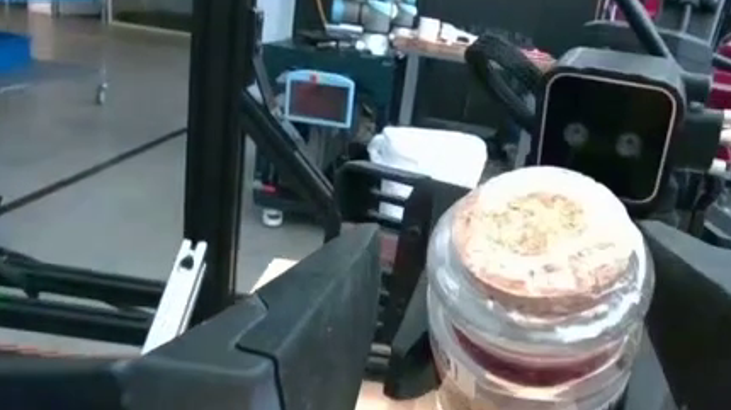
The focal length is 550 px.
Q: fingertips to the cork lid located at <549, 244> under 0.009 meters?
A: No
